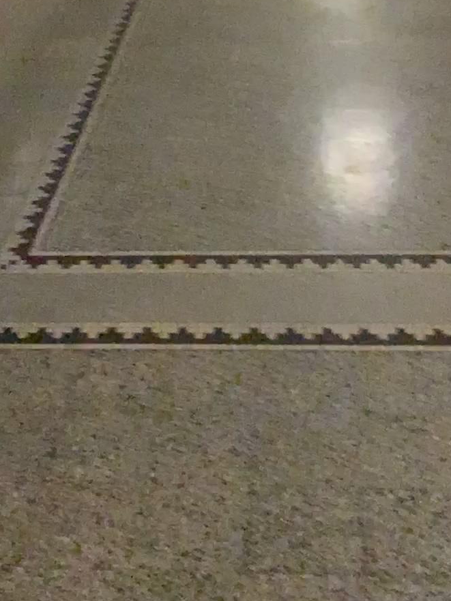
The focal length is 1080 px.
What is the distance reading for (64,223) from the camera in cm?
288

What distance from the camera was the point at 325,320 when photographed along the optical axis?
97.1 inches

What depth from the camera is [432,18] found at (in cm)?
393

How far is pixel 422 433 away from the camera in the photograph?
7.08 feet

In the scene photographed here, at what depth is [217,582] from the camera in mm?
1886

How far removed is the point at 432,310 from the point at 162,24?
79.9 inches

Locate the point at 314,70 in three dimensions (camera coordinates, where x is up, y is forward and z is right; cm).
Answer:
(78, 362, 31)

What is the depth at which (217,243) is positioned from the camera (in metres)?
2.76

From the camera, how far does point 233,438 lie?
85.8 inches

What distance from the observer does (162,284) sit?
2621 millimetres

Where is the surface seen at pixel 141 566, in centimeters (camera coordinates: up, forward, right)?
(-45, 192, -14)

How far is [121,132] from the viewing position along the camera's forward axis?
3.32 m

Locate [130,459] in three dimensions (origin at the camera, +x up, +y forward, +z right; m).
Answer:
(-0.30, 2.14, -0.18)
